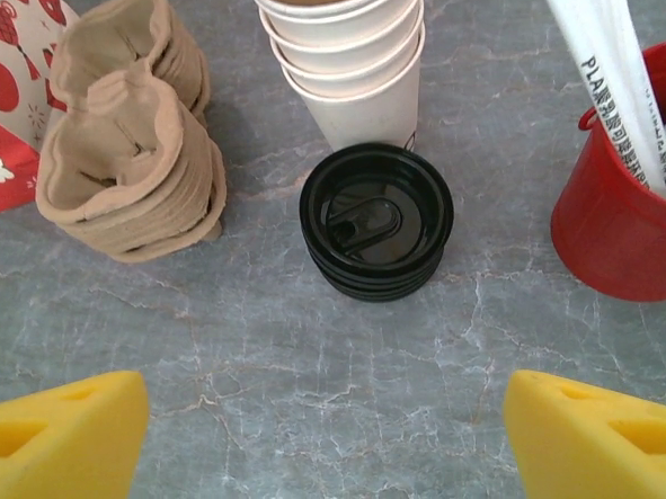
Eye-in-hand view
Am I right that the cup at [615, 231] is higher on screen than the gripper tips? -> Yes
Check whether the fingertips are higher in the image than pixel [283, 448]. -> Yes
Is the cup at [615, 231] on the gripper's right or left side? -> Right
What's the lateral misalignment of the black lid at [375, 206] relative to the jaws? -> 3.3 cm to the right
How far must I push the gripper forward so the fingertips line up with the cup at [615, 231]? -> 12.4 cm
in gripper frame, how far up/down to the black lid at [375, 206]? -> 3.9 cm down
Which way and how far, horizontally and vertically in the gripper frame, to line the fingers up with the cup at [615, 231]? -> 14.4 cm to the right; 2.5 cm down
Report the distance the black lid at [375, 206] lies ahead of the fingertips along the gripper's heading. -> 18.8 cm
